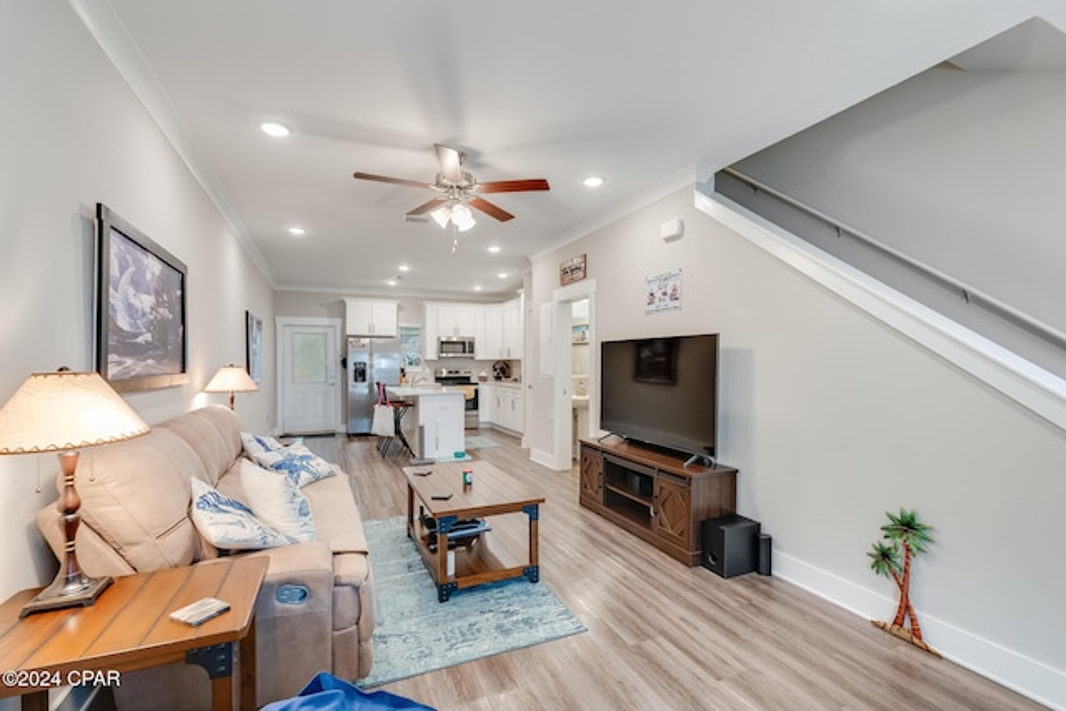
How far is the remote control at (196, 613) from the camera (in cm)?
125.0
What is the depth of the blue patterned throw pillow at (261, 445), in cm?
331.2
